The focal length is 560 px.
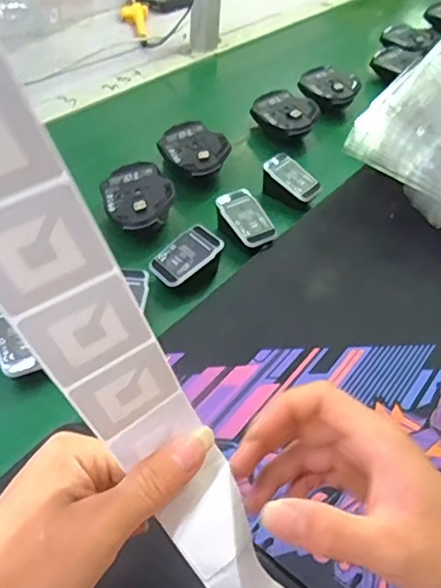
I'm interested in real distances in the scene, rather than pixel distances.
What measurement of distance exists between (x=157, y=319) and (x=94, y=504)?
0.31 metres

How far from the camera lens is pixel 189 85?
995mm

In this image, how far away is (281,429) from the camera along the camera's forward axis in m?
0.30

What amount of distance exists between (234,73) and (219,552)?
903mm

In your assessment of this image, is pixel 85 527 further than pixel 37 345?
Yes

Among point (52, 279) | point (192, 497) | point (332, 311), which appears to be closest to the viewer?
point (52, 279)

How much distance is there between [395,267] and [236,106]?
1.849 ft

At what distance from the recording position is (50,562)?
0.743ft

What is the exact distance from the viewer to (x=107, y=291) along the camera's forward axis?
21.1 centimetres

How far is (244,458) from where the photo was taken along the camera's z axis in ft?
1.00

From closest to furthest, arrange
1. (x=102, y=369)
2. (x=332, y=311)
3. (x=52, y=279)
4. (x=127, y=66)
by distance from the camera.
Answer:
(x=52, y=279) < (x=102, y=369) < (x=332, y=311) < (x=127, y=66)

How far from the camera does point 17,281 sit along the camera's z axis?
0.19 metres

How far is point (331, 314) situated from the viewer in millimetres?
555

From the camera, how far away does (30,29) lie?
94.7 cm

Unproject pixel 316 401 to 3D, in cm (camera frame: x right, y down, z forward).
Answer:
(5.1, 5.7, 29.9)

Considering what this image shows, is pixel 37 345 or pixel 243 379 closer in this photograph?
pixel 37 345

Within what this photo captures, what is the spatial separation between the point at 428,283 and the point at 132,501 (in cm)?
42.8

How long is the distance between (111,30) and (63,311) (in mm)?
984

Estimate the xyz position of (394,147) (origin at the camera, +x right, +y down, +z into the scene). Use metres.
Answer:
(0.187, -0.159, 0.594)

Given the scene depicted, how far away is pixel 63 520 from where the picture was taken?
0.774 ft

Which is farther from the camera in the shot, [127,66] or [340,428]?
[127,66]

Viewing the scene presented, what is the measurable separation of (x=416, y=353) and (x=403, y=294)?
2.86 inches

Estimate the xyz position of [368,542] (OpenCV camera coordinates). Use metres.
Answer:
(0.067, 0.113, 0.258)
